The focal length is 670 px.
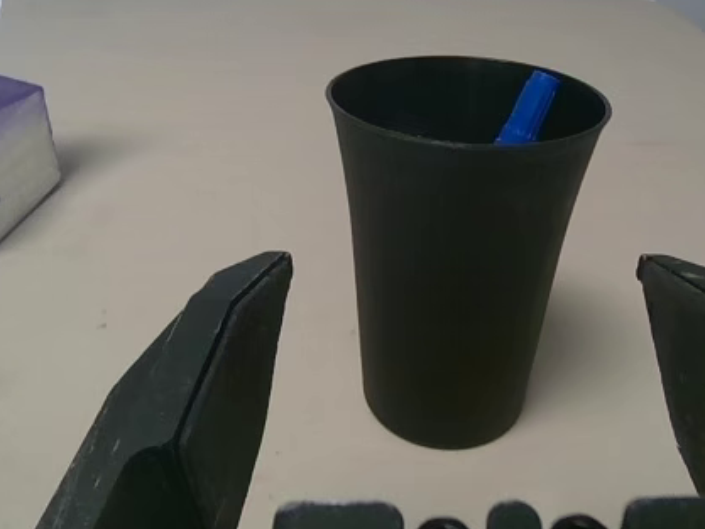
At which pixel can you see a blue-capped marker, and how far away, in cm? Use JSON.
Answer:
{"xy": [528, 105], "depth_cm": 20.7}

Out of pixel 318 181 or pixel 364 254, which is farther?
pixel 318 181

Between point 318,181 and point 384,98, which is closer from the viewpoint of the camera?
point 384,98

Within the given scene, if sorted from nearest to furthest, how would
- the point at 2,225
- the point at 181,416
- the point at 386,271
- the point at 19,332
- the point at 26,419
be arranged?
the point at 181,416, the point at 386,271, the point at 26,419, the point at 19,332, the point at 2,225

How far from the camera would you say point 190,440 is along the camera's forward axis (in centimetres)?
8.2

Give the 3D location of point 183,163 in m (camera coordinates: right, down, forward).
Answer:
(-0.106, -0.065, 0.427)

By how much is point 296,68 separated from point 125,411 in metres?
0.562

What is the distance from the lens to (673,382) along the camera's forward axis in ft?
0.348

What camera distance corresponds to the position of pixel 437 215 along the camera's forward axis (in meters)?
0.173

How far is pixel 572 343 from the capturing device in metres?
0.274

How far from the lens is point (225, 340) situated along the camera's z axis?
0.096 metres

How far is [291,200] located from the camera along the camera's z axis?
15.15 inches

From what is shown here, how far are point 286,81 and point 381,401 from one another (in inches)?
15.90

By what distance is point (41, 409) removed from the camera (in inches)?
9.68

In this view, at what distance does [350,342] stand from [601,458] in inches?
4.12

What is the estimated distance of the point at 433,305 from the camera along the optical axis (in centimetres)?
19.3

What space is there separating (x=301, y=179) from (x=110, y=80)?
0.264 meters

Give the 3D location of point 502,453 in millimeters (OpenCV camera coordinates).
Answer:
(51, 63, 226)
